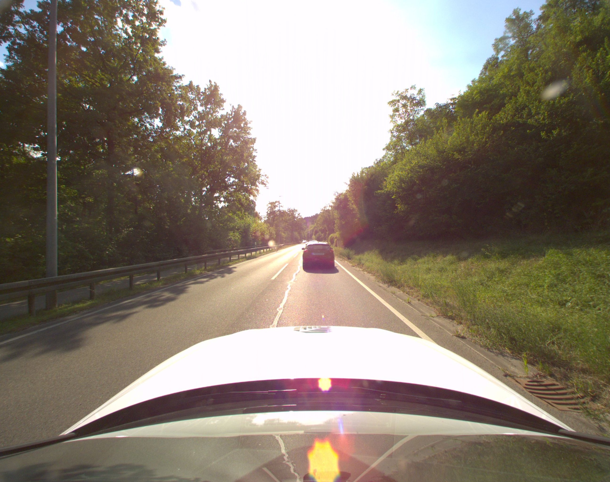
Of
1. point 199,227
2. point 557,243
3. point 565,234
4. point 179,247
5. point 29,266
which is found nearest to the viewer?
point 557,243

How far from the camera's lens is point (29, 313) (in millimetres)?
4927

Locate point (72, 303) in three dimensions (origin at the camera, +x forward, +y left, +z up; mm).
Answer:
(5949, 6165, -1634)

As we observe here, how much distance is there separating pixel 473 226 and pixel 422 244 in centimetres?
261

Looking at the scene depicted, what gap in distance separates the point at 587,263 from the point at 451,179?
6371 mm

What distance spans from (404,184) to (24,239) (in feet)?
55.6

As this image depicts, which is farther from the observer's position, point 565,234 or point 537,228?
point 537,228

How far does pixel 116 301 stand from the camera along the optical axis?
599 centimetres

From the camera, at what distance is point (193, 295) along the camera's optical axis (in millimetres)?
6466

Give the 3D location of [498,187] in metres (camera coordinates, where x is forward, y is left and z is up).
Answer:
(9.37, -7.76, 2.10)

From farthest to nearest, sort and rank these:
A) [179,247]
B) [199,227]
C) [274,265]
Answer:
1. [199,227]
2. [179,247]
3. [274,265]

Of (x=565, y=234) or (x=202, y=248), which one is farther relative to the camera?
(x=202, y=248)

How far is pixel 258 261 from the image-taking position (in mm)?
17001

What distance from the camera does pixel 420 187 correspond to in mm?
11900

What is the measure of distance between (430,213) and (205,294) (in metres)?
13.5

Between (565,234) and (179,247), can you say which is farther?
(179,247)

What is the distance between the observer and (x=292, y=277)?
31.4 feet

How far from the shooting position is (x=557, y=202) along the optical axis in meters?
8.93

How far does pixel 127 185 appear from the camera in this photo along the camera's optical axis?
1043cm

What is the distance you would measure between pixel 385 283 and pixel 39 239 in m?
14.0

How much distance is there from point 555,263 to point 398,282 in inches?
148

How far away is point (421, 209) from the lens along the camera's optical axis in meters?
12.4

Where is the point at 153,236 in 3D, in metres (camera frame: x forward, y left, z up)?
(13.76, 9.38, 0.18)
